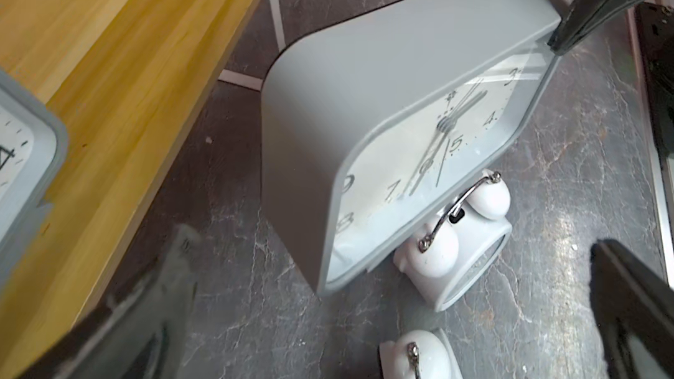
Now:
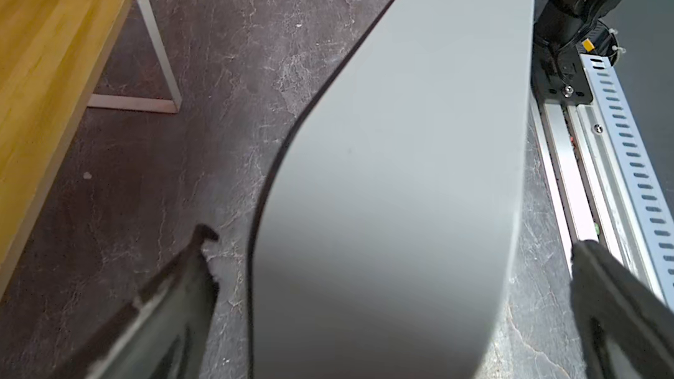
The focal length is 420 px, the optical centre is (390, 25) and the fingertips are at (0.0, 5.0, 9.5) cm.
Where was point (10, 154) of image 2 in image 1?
[155, 110]
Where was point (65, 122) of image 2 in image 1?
[199, 90]
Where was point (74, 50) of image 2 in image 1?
[214, 29]
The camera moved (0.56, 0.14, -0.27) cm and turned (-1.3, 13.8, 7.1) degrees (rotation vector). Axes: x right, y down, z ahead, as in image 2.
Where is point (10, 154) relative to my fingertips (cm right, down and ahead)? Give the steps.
Same point in image 1: (155, 110)
Lens distortion: small
With the camera's turn undone = (155, 110) rotated by (1.3, -13.8, -7.1) degrees = (16, 156)
Shift in x = 16 - 10 = 6 px, too small to triangulate
Estimated depth ≈ 20.8 cm
Right of the camera ≈ -18.9 cm
Down from the camera ≈ 6.0 cm
From the fingertips = (right, down, depth) - fingertips = (-18.9, 6.0, 20.8) - (0.0, 5.0, 9.5) = (-18.9, 1.0, 11.3) cm
Between the fingers? no
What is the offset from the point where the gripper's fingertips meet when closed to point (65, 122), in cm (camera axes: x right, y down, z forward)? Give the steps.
Same point in image 1: (199, 90)
Lens distortion: small
With the camera's turn undone = (199, 90) rotated by (1.3, -13.8, -7.1) degrees = (72, 123)
Shift in x = 72 - 65 = 7 px, too small to triangulate
Estimated depth ≈ 22.3 cm
Right of the camera ≈ -17.3 cm
Down from the camera ≈ 4.8 cm
From the fingertips = (right, down, depth) - fingertips = (-17.3, 4.8, 22.3) - (0.0, 5.0, 9.5) = (-17.3, -0.2, 12.8) cm
Between the fingers? no
